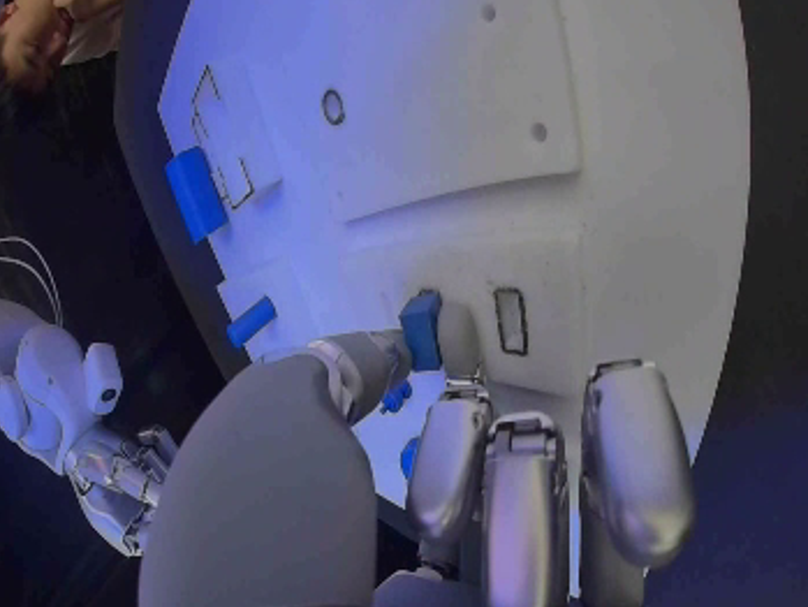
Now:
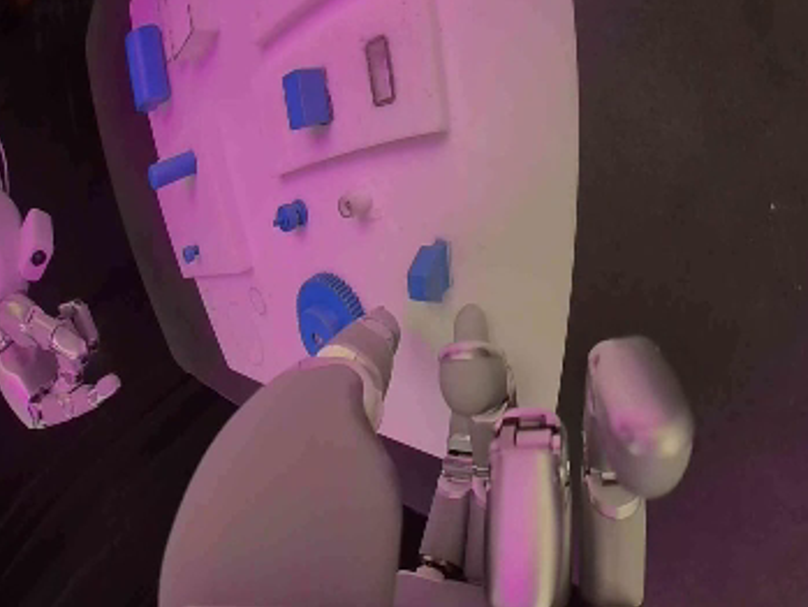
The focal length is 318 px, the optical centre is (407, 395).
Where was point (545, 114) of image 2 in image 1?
[678, 400]
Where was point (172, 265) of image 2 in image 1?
[244, 354]
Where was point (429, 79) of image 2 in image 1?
[568, 350]
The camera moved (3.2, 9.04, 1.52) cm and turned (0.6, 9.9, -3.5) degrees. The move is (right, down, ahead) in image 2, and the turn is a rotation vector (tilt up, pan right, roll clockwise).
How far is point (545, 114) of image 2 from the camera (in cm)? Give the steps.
Match in image 1: (678, 400)
Lens distortion: too large to triangulate
Depth ≈ 9.2 cm
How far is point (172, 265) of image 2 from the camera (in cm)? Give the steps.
Match in image 1: (244, 354)
Lens distortion: too large to triangulate
Depth ≈ 37.3 cm
